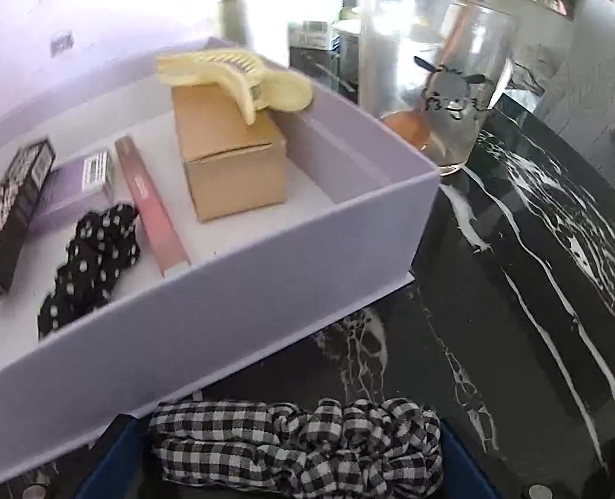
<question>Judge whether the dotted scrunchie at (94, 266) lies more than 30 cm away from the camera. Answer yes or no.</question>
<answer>no</answer>
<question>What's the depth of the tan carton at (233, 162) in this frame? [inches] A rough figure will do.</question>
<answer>Depth: 6 in.</answer>
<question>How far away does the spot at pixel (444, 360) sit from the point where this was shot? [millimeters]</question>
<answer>It's about 127 mm away.</answer>
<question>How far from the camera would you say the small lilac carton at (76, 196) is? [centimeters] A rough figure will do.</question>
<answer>16 cm or so.</answer>
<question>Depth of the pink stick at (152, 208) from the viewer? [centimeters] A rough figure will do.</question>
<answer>I'd say 16 cm.</answer>
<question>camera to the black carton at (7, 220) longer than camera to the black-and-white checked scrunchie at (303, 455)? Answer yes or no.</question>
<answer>yes</answer>
